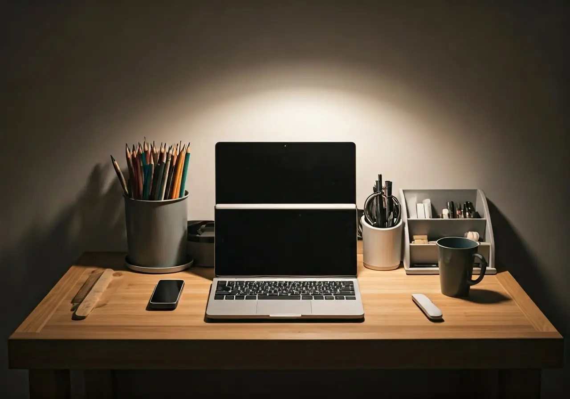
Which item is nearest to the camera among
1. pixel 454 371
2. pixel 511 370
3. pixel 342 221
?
pixel 511 370

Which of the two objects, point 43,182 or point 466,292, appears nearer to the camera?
point 466,292

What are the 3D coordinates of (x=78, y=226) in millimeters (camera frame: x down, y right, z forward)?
(81, -614, 1661)

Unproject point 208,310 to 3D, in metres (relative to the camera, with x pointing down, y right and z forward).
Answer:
(0.24, -0.16, 1.20)

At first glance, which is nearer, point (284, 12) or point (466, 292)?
point (466, 292)

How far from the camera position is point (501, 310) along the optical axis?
1230 millimetres

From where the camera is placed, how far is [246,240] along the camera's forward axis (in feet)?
4.61

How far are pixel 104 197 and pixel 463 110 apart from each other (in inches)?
42.0

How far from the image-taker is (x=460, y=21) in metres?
1.55

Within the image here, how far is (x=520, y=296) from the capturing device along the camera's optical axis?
130cm

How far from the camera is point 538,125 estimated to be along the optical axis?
63.0 inches

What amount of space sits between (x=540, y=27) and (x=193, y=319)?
4.00ft

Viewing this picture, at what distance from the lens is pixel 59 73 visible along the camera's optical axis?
5.15 ft

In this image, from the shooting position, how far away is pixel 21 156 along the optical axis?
5.29 feet

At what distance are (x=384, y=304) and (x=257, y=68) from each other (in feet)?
2.43

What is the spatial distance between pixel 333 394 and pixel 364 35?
1073 mm

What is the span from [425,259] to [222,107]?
70 centimetres

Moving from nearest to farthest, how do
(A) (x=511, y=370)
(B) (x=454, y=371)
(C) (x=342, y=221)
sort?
(A) (x=511, y=370), (C) (x=342, y=221), (B) (x=454, y=371)

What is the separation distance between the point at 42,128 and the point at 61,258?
1.27ft

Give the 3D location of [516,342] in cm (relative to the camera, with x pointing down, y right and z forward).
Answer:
(28, 46, 110)

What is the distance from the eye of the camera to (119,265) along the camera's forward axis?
1528mm

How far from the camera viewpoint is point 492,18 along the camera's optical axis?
155 centimetres

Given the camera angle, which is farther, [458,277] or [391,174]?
[391,174]
